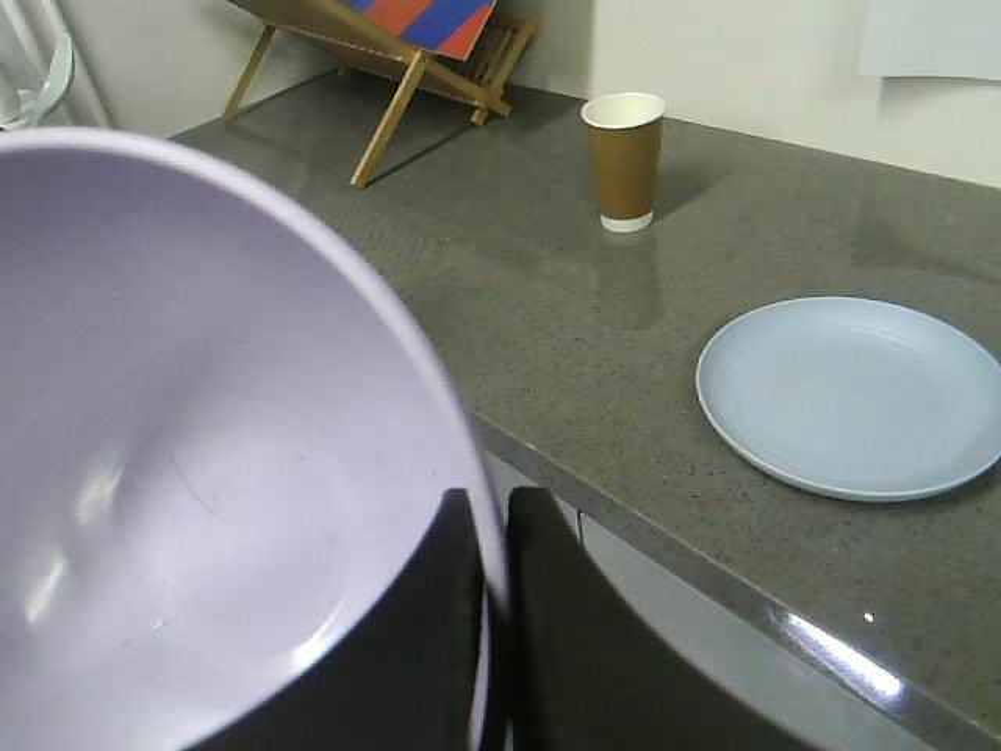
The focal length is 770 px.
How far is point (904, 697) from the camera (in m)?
0.452
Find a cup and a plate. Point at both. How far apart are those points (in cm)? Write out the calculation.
Cup: at (623, 121), depth ~ 85.7 cm
Plate: at (856, 399), depth ~ 61.0 cm
Offset across the image ~ 32.4 cm
Depth offset = 85.7 - 61.0 = 24.7 cm
Total distance = sqrt(offset across the image**2 + depth offset**2) = sqrt(32.4**2 + 24.7**2) = 40.7 cm
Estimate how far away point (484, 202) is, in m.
0.977
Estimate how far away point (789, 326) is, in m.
0.677
